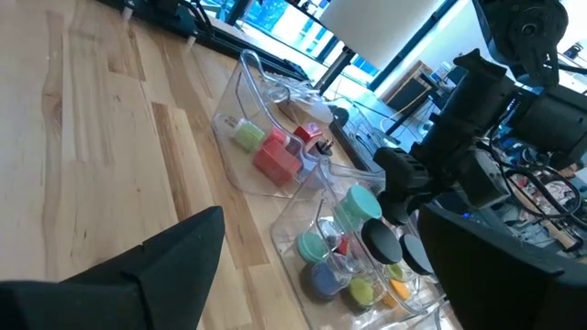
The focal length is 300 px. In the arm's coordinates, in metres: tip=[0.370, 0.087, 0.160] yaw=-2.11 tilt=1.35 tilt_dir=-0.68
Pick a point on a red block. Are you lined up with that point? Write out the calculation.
Red block: pixel (274, 158)
Spot straight below the gripper: below the image
Gap right in the image ~ 0.040 m
Gap up in the image ~ 0.254 m
Image right, in the arm's axes = (cos(yaw), sin(yaw)) = (cos(-2.11), sin(-2.11)) = (-0.513, -0.858)
Image up, in the arm's axes = (-sin(yaw), cos(yaw)) = (0.858, -0.513)
Move = gap right * image right + gap up * image up = 0.040 * (-0.513, -0.858) + 0.254 * (0.858, -0.513) = (0.197, -0.165) m
Target = tip + move = (0.370, 0.087) + (0.197, -0.165) = (0.567, -0.078) m
Length of the move = sqrt(0.197**2 + (-0.165)**2) = 0.257 m
Lined up (within 0.02 m)? 0.257 >= 0.02, so no
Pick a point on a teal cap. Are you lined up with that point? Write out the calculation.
Teal cap: pixel (360, 206)
Spot straight below the gripper: below the image
Gap right in the image ~ 0.111 m
Gap up in the image ~ 0.140 m
Image right, in the arm's axes = (cos(yaw), sin(yaw)) = (cos(-2.11), sin(-2.11)) = (-0.513, -0.858)
Image up, in the arm's axes = (-sin(yaw), cos(yaw)) = (0.858, -0.513)
Move = gap right * image right + gap up * image up = 0.111 * (-0.513, -0.858) + 0.140 * (0.858, -0.513) = (0.063, -0.167) m
Target = tip + move = (0.370, 0.087) + (0.063, -0.167) = (0.433, -0.080) m
Length of the move = sqrt(0.063**2 + (-0.167)**2) = 0.178 m
Lined up (within 0.02 m)? 0.178 >= 0.02, so no
